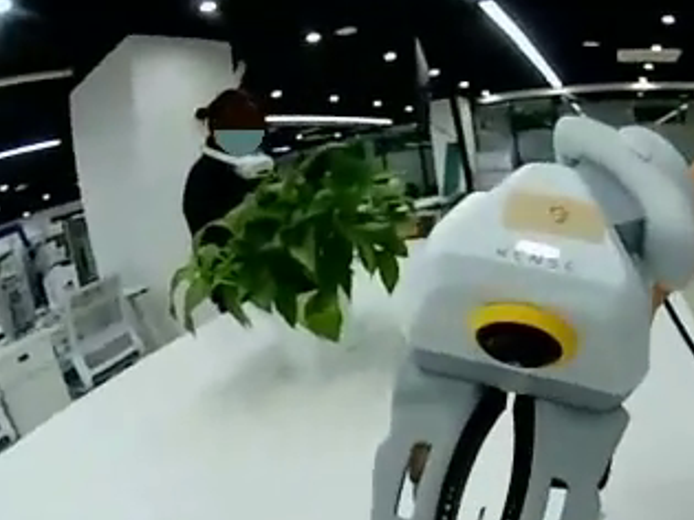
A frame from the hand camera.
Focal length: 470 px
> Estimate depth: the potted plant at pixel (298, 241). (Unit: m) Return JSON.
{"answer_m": 0.62}
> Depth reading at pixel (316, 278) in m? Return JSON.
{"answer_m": 0.63}
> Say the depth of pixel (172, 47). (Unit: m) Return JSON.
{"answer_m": 3.16}
